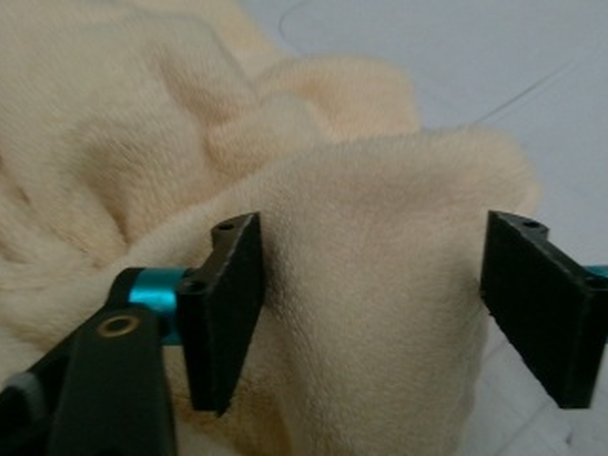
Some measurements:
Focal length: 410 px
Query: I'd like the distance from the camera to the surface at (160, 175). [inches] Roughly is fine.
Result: 5
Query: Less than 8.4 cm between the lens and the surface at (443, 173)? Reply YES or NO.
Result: NO.
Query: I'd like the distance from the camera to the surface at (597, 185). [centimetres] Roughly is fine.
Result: 15
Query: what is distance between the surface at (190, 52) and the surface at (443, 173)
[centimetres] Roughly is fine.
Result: 9
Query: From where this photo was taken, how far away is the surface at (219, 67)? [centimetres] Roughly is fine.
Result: 13
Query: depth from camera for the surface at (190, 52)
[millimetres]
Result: 129
